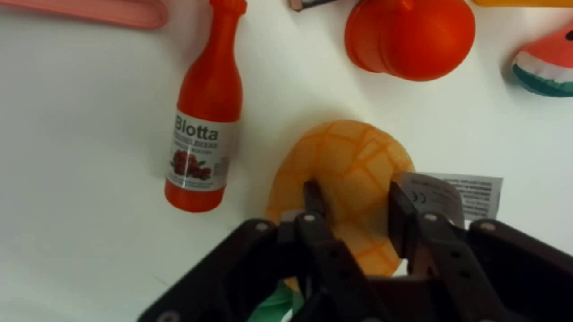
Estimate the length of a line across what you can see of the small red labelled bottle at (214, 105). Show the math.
Real size ≈ 3.1 cm
Edge pixels: (177, 100), (241, 109)
Size in the image = sqrt((241 - 177)^2 + (109 - 100)^2) = 65 px
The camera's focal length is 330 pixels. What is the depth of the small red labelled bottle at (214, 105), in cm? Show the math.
Distance = focal length * real size / size in the image = 330 * 3.1 / 65 = 15.7 cm
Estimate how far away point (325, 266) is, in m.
0.092
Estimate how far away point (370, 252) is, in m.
0.155
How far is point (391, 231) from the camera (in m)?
0.159
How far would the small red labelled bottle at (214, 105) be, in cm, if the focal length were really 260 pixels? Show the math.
Distance = focal length * real size / size in the image = 260 * 3.1 / 65 = 12.4 cm
